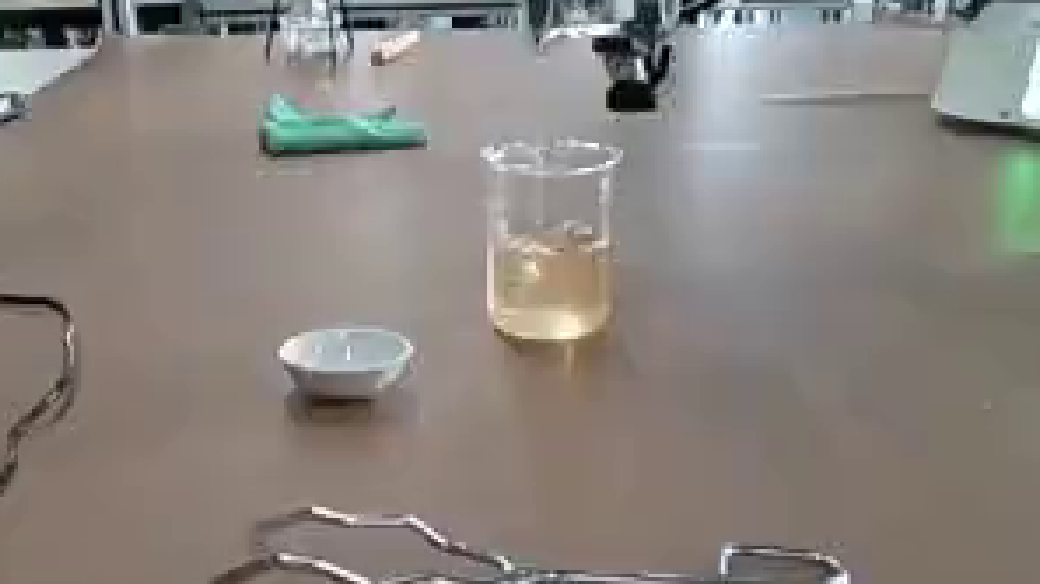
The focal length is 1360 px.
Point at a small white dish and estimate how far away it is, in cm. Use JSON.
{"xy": [330, 361], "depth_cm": 67.8}
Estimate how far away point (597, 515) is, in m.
0.560
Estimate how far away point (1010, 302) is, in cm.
77.8
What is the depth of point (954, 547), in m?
0.523
